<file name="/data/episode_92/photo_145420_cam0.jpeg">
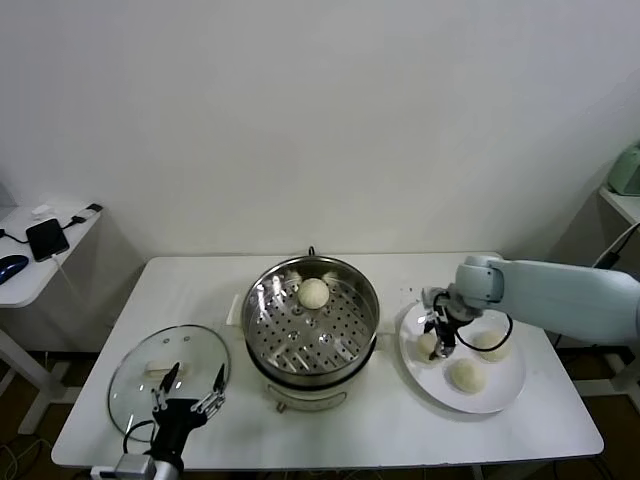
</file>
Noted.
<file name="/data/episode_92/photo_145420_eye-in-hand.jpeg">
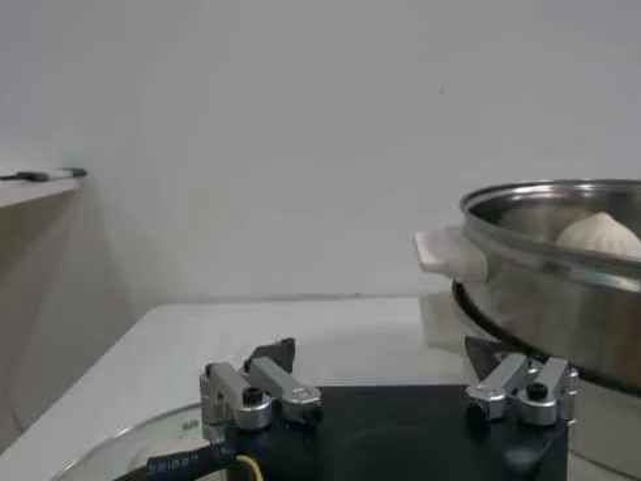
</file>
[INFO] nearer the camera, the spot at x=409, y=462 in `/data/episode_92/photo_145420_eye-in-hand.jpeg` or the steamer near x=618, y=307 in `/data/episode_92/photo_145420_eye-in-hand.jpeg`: The spot at x=409, y=462 in `/data/episode_92/photo_145420_eye-in-hand.jpeg`.
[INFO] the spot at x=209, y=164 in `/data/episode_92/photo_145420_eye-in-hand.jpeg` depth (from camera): 0.672 metres.
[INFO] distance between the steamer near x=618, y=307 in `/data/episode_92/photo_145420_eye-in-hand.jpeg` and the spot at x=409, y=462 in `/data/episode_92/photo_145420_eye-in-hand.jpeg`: 0.148 metres.
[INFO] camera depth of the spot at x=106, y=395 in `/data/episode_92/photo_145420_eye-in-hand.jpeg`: 0.496 metres.
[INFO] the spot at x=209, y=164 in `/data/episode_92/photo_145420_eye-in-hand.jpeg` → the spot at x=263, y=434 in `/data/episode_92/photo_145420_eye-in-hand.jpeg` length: 0.575 metres.
